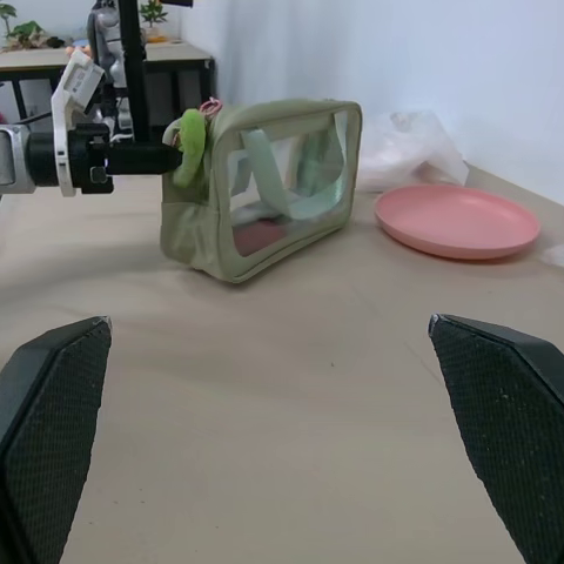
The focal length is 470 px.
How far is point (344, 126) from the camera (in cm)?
52.7
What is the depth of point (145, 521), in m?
0.264
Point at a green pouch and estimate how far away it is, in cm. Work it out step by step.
Position in the image: (270, 190)
Endpoints: (257, 271), (264, 103)
Size in the image = √((264 − 257)² + (271 − 103)²) = 168 px
True size ≈ 16.4 cm
Depth = focal length × true size ÷ size in the image = 470 × 16.4 ÷ 168 = 45.9 cm
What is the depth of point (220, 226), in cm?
43.3
